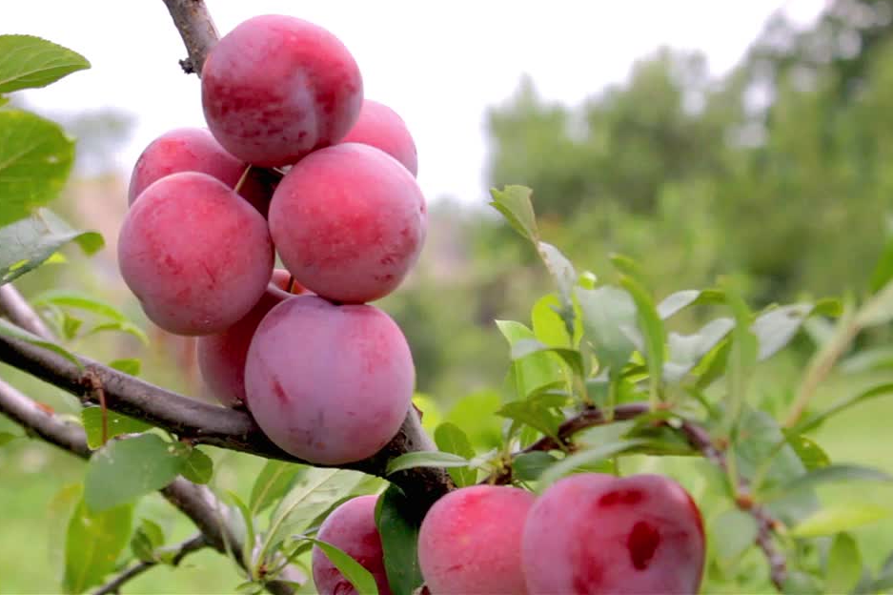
the cluster of plums at <294, 214> physical width: 8.2 centimetres
estimated depth of the cluster of plums at <294, 214>: 37.4 centimetres
